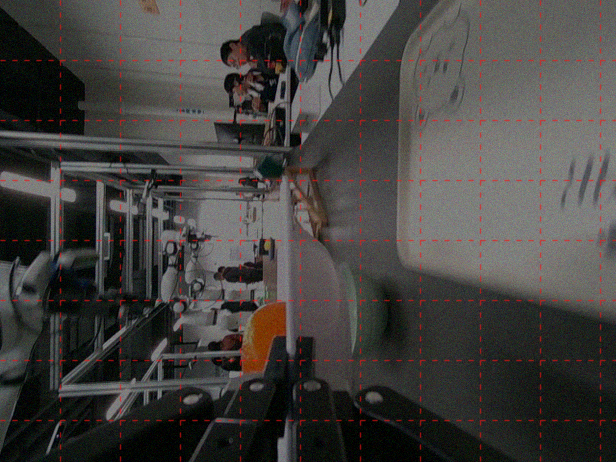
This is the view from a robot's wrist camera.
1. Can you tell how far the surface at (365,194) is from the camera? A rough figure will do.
Its depth is about 0.63 m.
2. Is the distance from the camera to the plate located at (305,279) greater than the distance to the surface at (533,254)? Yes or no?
no
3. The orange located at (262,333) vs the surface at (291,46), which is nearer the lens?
The closer one is the orange located at (262,333).
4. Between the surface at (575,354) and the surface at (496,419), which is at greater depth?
The farther one is the surface at (496,419).
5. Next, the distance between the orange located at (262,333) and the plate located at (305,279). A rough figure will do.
Approximately 0.04 m.
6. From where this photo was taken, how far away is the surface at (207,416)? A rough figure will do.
0.11 m from the camera.
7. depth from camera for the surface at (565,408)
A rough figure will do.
About 0.23 m from the camera.
